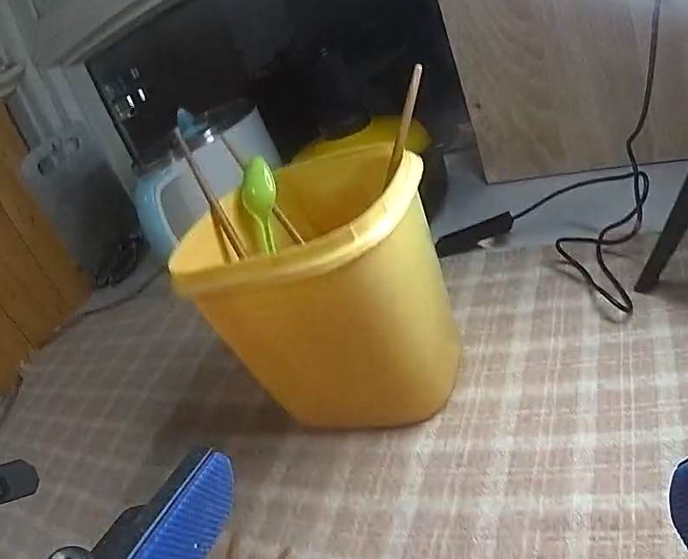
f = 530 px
**Which has the lower depth value, pixel (398, 218) or pixel (513, 384)?**
Pixel (398, 218), by the look of it.

**Which has the lower depth value, pixel (70, 275) or pixel (411, 26)?**
Pixel (411, 26), by the look of it.

**Which has the lower depth value, pixel (389, 280) or pixel (128, 433)?**
Pixel (389, 280), by the look of it.

**Along the viewing direction, how far away is pixel (489, 535)? I need it in inches.**
Estimated at 9.3 in.

